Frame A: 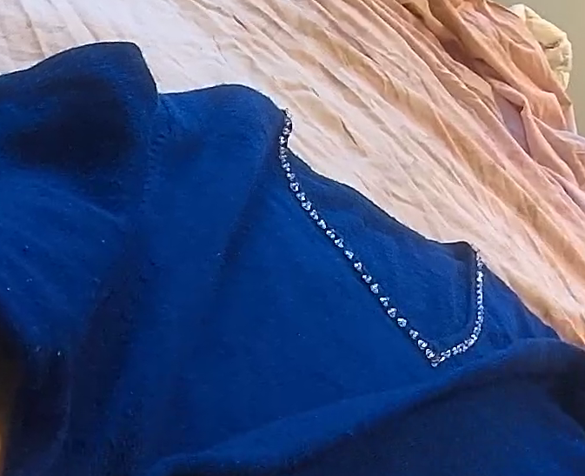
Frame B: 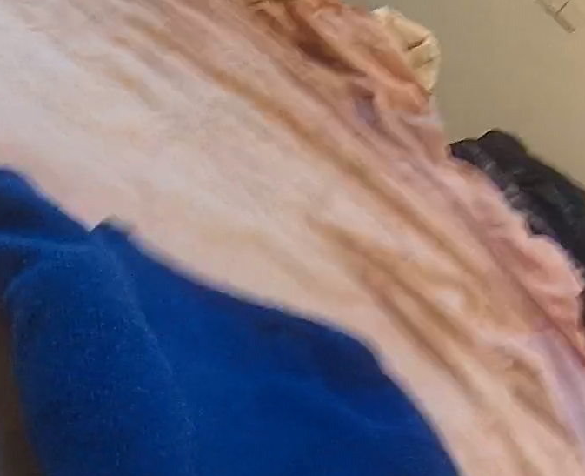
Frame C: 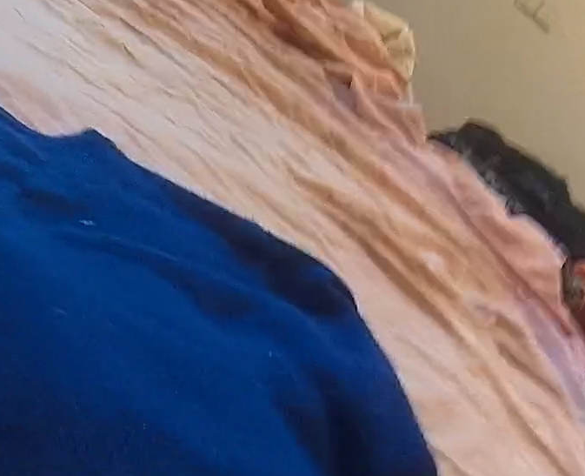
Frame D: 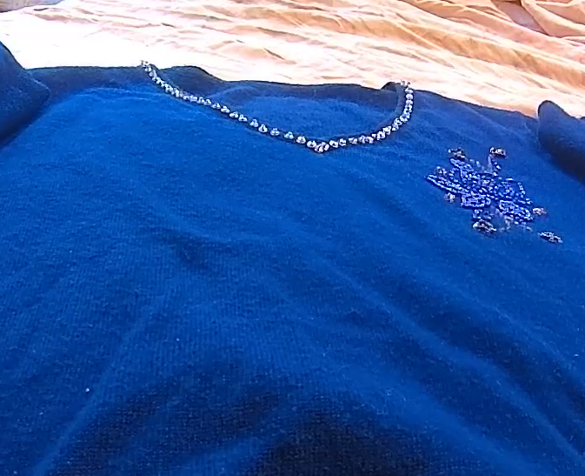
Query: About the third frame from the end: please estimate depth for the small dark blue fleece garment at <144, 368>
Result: around 0.147m
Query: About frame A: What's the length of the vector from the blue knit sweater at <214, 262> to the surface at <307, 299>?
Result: around 0.055m
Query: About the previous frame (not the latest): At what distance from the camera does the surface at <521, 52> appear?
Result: around 2.280m
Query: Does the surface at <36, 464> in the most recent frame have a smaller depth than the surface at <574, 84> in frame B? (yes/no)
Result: yes
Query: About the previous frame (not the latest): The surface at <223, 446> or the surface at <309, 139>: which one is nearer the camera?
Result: the surface at <223, 446>
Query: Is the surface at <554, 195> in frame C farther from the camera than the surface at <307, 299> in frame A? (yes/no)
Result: yes
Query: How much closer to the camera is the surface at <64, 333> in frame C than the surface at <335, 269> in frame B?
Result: 0.344m
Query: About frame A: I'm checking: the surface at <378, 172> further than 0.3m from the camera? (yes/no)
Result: yes
